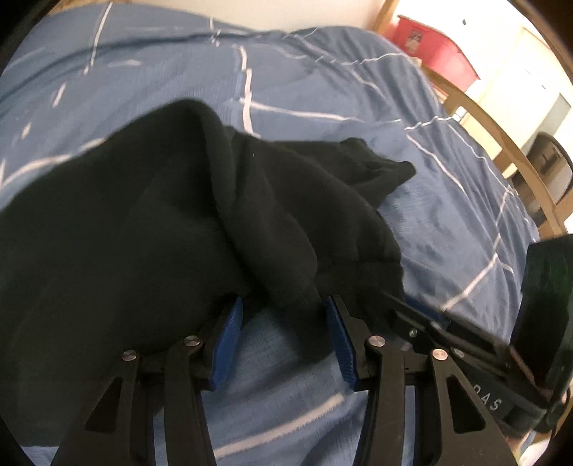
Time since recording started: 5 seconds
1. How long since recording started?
It has been 5 seconds since recording started.
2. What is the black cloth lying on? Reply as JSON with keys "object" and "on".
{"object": "black cloth", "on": "blue fabric with white lines"}
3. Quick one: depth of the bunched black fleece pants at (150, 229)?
The bunched black fleece pants at (150, 229) sits about 99 mm away.
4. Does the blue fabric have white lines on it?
Yes, the blue fabric has white lines on it.
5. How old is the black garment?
The photo can't show how old the black garment is.
